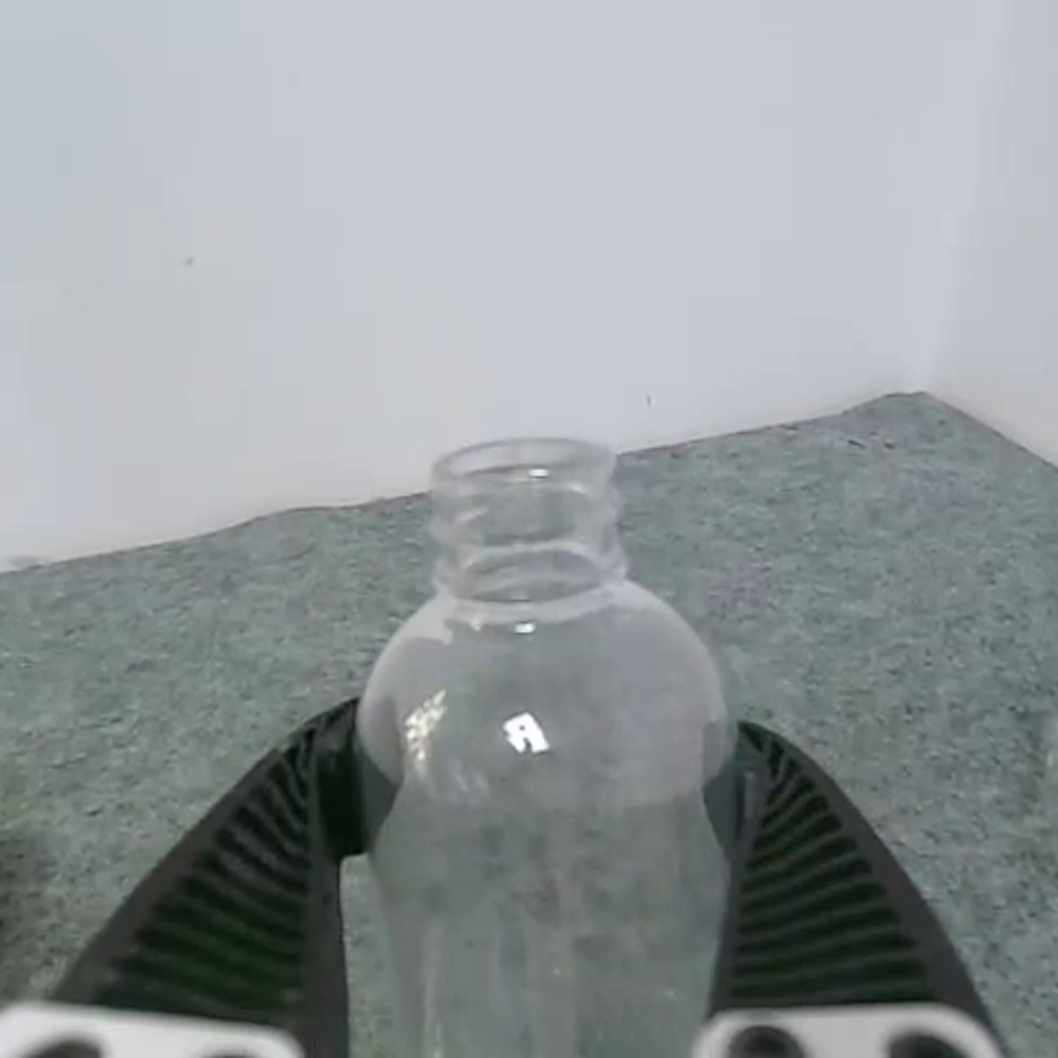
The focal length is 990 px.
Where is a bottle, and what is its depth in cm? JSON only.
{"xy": [543, 728], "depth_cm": 11.0}
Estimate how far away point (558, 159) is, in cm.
49.5
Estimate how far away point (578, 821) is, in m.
0.111
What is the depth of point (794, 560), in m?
0.483
